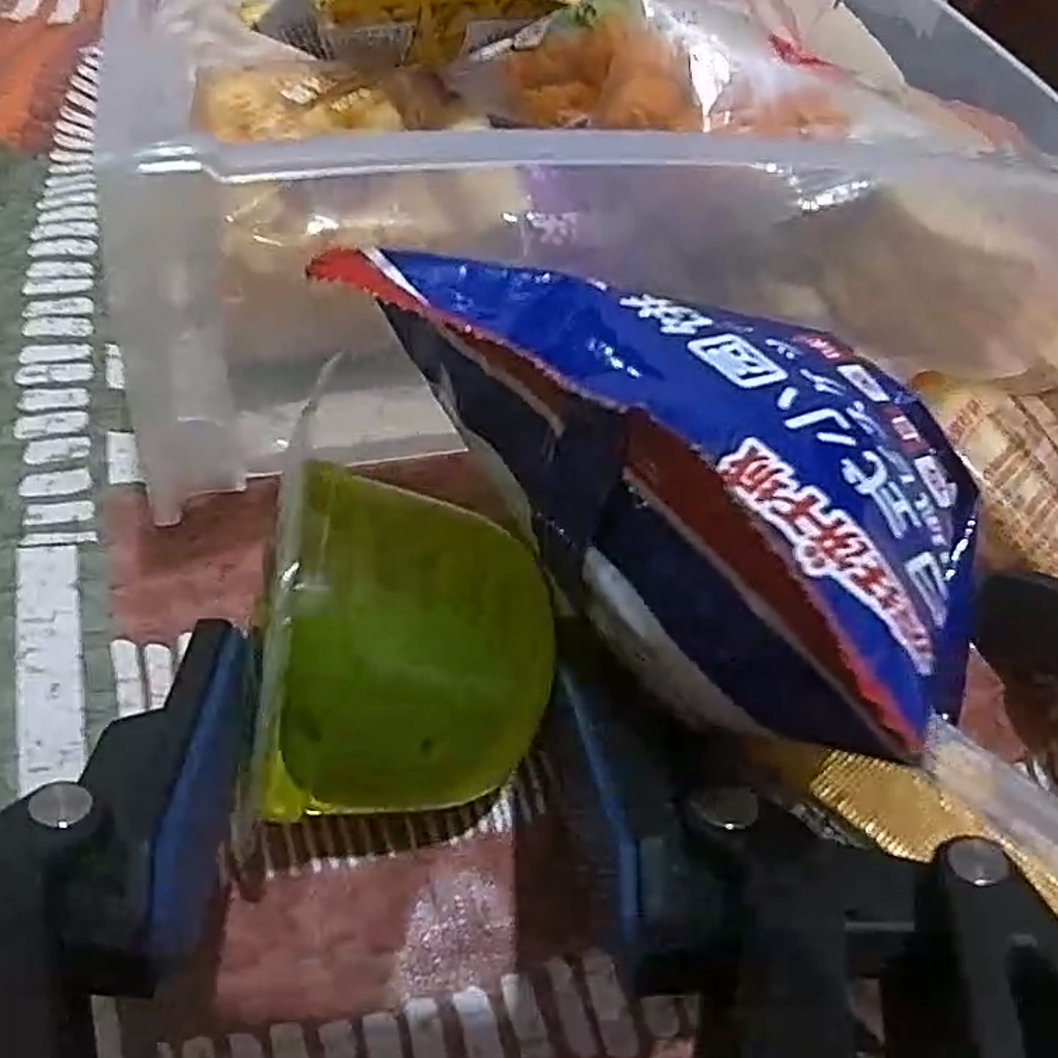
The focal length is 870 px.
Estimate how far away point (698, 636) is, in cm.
8.3
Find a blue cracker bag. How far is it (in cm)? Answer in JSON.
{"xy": [735, 494], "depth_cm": 7.6}
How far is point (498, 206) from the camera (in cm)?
11.2
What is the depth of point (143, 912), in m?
0.07
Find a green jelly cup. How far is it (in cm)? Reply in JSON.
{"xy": [409, 691], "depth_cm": 9.9}
